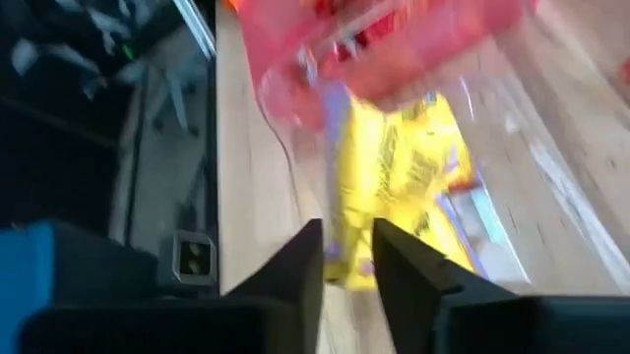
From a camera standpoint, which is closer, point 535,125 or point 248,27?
point 535,125

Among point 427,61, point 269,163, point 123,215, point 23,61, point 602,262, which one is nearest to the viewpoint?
point 602,262

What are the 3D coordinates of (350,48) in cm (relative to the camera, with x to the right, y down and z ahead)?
(2.2, -9.6, 23.8)

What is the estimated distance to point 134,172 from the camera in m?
2.025

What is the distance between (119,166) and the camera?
2092 mm

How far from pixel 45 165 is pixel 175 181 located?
680 millimetres

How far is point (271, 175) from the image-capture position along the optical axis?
34.0cm

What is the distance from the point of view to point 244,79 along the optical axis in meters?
0.418

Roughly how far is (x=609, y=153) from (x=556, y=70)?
73 millimetres

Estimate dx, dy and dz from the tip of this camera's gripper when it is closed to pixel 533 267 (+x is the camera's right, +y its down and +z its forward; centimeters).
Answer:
(12.6, 4.0, 9.5)

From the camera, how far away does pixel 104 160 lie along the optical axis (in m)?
2.010

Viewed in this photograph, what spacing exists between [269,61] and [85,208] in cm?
198.3

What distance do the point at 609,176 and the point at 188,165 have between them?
182.8 centimetres

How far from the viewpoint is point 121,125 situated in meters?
2.195

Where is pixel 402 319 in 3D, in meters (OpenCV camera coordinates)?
(0.019, 0.034, 0.076)

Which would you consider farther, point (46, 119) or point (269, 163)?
point (46, 119)

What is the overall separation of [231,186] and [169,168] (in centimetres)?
168.3

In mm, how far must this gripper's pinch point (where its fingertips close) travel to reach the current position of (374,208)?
13

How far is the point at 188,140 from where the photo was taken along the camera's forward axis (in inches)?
73.09

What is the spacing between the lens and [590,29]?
0.771ft

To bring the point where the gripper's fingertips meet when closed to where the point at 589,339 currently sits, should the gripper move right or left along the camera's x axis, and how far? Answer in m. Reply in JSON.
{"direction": "right", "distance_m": 0.020}

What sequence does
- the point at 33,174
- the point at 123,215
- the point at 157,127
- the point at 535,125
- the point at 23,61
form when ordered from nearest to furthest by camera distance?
the point at 535,125, the point at 23,61, the point at 33,174, the point at 123,215, the point at 157,127

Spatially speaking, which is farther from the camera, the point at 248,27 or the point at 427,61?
the point at 248,27

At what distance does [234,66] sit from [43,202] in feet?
5.951

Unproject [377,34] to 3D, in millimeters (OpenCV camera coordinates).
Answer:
(41, -105, 235)

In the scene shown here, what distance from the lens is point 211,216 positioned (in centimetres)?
35.7

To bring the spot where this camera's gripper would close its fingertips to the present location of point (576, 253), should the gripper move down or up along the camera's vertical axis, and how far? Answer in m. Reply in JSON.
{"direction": "down", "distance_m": 0.029}
